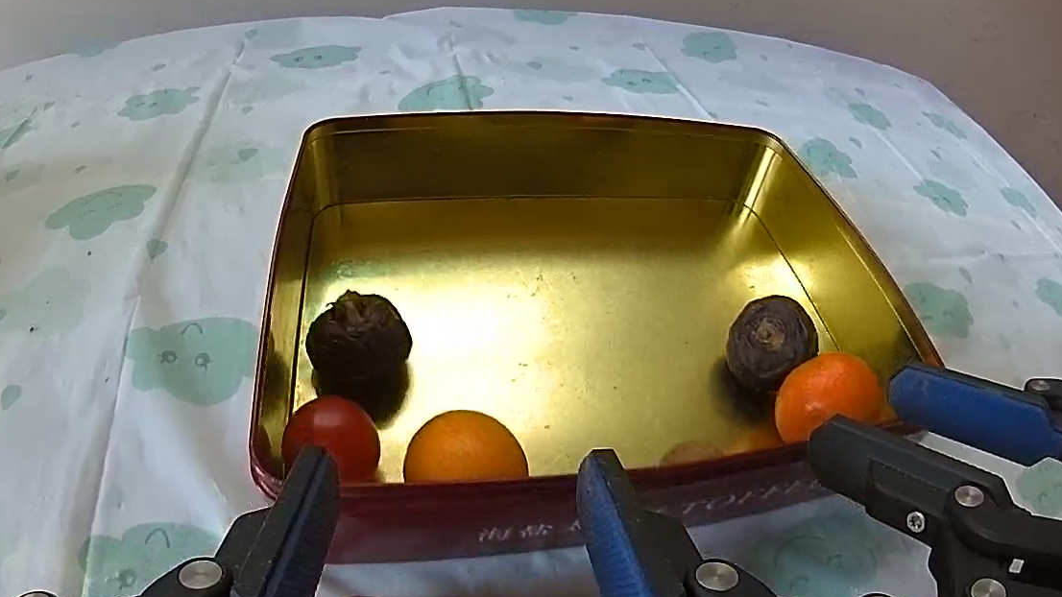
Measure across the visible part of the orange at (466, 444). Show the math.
Real size ≈ 3.2 cm
Edge pixels: (408, 446), (519, 443)
Apparent size = √((519 - 408)² + (446 - 443)²) = 111 px
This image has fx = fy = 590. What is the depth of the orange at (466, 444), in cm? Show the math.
Distance = focal length × real size / apparent size = 590 × 3.2 / 111 = 17.0 cm
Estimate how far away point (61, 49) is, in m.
0.549
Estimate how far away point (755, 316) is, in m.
0.213
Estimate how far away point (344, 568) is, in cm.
16.7
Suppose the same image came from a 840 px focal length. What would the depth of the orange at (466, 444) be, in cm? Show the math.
Distance = focal length × real size / apparent size = 840 × 3.2 / 111 = 24.2 cm
